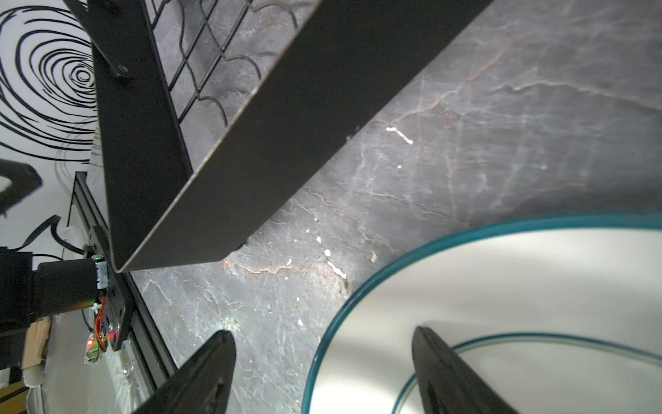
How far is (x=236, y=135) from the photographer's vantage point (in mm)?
72

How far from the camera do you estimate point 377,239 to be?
0.120 metres

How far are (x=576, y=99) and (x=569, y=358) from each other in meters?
0.080

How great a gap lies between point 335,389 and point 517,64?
0.149 meters

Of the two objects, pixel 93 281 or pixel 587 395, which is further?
pixel 93 281

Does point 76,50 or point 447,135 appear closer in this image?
point 447,135

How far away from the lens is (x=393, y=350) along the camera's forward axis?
0.101 meters

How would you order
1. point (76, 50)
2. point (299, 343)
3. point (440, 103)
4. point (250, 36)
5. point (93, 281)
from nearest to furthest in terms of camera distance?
1. point (440, 103)
2. point (299, 343)
3. point (250, 36)
4. point (93, 281)
5. point (76, 50)

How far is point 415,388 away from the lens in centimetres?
10.0

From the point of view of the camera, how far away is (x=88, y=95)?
459 millimetres

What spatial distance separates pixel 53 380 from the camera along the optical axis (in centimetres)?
51.0

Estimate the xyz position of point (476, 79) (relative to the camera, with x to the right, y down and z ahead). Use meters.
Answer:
(0.060, -0.049, 0.100)

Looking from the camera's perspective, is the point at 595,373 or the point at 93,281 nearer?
the point at 595,373

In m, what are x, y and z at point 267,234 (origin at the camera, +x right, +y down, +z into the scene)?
(-0.045, 0.018, 0.163)

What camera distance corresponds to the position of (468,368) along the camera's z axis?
7.0 cm

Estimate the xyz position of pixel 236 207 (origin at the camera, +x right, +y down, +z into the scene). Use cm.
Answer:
(-4.3, 0.0, 10.6)

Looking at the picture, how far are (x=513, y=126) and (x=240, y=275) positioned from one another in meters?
0.179

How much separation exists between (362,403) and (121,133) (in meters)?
0.204

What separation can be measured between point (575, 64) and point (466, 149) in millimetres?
40

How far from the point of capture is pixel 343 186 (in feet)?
0.432

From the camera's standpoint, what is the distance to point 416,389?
10.0 centimetres

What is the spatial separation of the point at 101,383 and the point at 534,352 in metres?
0.506

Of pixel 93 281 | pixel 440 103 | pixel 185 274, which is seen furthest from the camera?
pixel 93 281
